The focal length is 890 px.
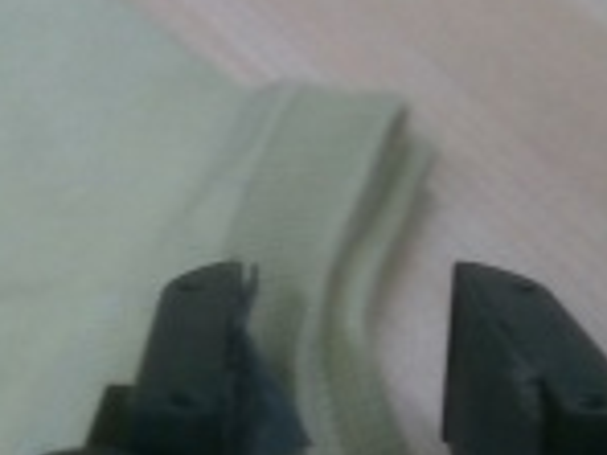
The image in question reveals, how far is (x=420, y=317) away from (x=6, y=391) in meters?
0.06

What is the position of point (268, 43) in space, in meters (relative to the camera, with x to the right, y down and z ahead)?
(-0.006, -0.033, 0.161)

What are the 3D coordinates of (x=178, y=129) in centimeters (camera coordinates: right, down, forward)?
(-2.1, -1.6, 15.0)

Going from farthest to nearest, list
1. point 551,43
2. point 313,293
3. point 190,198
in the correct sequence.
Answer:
point 551,43
point 190,198
point 313,293

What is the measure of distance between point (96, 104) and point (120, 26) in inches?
0.69

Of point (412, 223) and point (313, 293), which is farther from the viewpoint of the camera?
point (412, 223)

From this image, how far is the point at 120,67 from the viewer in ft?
0.52

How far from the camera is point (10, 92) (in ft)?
0.51

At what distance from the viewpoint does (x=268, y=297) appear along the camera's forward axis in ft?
0.37

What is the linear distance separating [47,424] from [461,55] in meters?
0.09

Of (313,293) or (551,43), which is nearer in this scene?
(313,293)

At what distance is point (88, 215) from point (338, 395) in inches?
2.12

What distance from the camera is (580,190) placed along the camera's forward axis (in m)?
0.14

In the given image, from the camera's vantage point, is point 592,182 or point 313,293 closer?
point 313,293

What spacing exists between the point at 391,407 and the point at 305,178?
3.7cm

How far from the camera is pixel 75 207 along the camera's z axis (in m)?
0.14

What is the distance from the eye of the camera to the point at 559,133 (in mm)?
148

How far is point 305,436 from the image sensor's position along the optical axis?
97mm

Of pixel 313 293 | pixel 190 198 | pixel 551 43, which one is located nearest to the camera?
pixel 313 293

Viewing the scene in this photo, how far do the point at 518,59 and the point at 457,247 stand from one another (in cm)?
3.9

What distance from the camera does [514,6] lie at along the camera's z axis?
16.2 centimetres

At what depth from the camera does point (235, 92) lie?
15.4cm

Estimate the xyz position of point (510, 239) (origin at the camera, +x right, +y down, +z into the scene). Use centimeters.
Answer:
(3.2, 0.2, 13.9)
